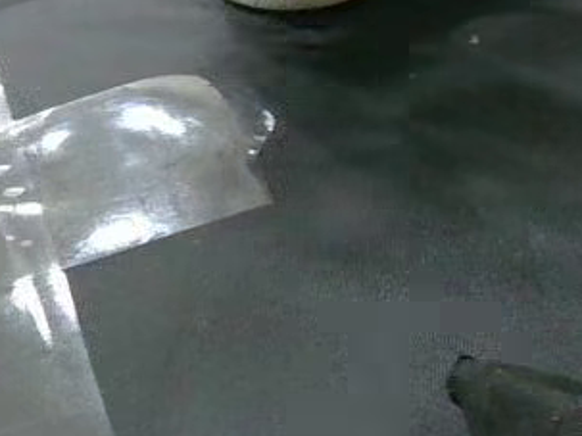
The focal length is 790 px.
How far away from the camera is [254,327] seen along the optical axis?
0.16 meters

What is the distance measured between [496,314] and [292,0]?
0.428ft

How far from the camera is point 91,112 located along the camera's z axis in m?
0.22

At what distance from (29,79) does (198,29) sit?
0.05 metres

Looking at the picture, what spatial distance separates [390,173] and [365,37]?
0.06 metres

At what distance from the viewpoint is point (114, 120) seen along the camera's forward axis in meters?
0.21

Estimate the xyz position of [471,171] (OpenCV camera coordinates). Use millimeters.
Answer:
(40, -10, 190)

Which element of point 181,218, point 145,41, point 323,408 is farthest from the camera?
point 145,41

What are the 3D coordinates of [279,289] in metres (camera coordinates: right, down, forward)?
(-0.003, 0.015, 0.167)

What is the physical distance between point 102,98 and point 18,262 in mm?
63

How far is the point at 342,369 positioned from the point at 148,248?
54mm

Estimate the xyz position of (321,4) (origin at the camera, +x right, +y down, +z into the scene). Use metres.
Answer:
(0.008, -0.065, 0.254)

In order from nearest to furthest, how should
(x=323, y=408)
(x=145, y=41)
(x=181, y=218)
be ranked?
(x=323, y=408), (x=181, y=218), (x=145, y=41)

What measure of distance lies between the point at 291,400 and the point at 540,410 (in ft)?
0.22

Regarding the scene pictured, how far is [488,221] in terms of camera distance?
178 millimetres

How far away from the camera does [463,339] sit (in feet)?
0.51

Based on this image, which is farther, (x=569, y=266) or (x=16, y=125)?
(x=16, y=125)

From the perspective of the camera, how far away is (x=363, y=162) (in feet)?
0.65

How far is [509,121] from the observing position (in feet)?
0.67

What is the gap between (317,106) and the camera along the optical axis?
8.42 inches

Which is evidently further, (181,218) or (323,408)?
(181,218)

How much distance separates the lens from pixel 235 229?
180 mm

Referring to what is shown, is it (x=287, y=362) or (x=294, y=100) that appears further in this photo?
(x=294, y=100)
